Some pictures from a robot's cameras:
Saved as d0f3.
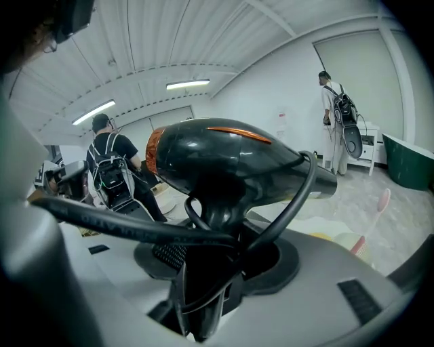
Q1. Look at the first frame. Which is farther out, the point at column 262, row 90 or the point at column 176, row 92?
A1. point at column 176, row 92

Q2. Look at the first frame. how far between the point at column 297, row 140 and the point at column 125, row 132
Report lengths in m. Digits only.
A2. 5.53

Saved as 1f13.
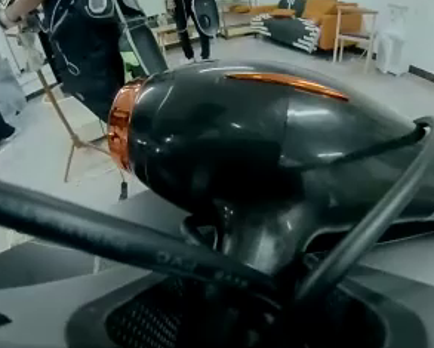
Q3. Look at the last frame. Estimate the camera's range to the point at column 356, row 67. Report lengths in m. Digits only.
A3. 1.96

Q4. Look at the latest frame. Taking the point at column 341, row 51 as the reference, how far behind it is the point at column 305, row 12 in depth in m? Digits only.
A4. 0.43

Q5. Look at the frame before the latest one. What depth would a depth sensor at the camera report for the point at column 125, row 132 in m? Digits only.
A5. 2.92

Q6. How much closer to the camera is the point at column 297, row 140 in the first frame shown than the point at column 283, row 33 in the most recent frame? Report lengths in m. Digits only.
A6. 0.53

